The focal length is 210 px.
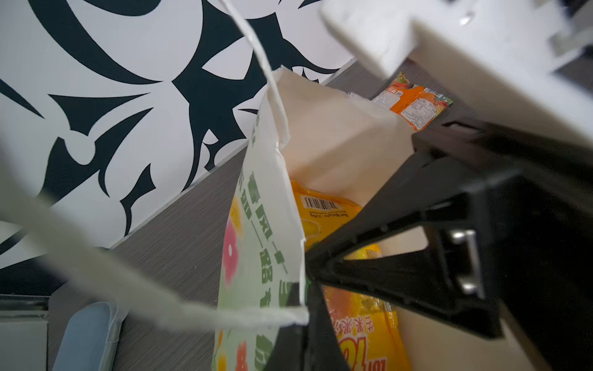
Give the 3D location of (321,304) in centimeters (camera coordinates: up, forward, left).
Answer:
(-4.5, 7.8, -0.7)

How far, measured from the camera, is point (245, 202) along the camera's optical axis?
135mm

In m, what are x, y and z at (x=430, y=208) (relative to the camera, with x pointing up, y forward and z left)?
(-0.010, 0.074, -0.045)

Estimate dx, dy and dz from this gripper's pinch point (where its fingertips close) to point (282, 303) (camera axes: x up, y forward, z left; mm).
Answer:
(-3, 1, 9)

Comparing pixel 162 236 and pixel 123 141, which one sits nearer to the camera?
pixel 123 141

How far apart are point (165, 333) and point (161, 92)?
375 mm

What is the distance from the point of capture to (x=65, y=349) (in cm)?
31.2

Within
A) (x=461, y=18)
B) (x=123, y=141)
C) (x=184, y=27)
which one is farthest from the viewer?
(x=123, y=141)

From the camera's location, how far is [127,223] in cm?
45.5

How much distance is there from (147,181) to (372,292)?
49.1 centimetres

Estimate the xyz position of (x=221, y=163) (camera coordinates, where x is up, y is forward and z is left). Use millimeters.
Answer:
(35, 509, 201)

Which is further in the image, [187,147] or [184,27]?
[187,147]

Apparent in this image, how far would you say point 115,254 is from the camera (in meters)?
0.423

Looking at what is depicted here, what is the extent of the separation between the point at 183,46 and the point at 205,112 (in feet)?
0.373

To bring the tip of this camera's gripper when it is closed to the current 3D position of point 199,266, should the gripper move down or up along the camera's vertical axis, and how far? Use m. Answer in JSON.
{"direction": "down", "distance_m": 0.099}

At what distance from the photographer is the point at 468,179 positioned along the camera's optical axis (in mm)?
66

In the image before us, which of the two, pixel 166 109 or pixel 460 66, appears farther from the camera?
pixel 166 109

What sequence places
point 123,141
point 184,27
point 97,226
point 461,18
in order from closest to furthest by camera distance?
point 461,18 < point 184,27 < point 123,141 < point 97,226

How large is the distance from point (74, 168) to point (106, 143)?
61mm

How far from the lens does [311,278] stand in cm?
11.3

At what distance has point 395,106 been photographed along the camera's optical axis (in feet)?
1.338

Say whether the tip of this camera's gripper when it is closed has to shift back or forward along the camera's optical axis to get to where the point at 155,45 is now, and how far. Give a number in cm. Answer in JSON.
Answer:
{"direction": "forward", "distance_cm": 22.9}

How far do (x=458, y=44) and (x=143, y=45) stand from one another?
416 mm

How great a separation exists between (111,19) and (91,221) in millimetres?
347

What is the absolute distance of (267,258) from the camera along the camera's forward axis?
0.359ft

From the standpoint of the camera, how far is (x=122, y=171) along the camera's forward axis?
1.291 feet

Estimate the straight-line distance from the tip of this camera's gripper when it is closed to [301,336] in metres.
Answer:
0.029
